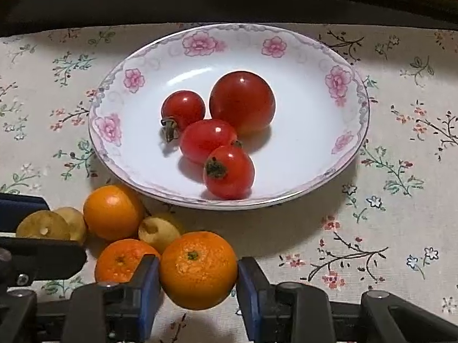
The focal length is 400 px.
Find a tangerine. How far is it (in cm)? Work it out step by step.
Position in the image: (199, 263)
Endpoints: (198, 232), (198, 309)
Size in the image = 309 − 232 = 77 px
True size ≈ 2.9 cm
Depth = focal length × true size ÷ size in the image = 400 × 2.9 ÷ 77 = 15.1 cm
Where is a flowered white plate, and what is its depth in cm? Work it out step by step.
Position in the image: (316, 132)
Endpoints: (89, 117), (368, 117)
Size in the image = 368 − 89 = 279 px
True size ≈ 17.9 cm
Depth = focal length × true size ÷ size in the image = 400 × 17.9 ÷ 279 = 25.7 cm
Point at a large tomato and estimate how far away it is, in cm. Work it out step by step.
Position in the image: (241, 98)
Endpoints: (215, 83), (271, 120)
Size in the image = √((271 − 215)² + (120 − 83)²) = 67 px
True size ≈ 4.2 cm
Depth = focal length × true size ÷ size in the image = 400 × 4.2 ÷ 67 = 25.1 cm
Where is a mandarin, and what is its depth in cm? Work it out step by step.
Position in the image: (113, 210)
Endpoints: (85, 222), (142, 203)
Size in the image = √((142 − 85)² + (222 − 203)²) = 60 px
True size ≈ 3.4 cm
Depth = focal length × true size ÷ size in the image = 400 × 3.4 ÷ 60 = 22.7 cm
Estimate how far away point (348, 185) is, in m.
0.240
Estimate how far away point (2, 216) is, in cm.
16.6
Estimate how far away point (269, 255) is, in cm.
21.5
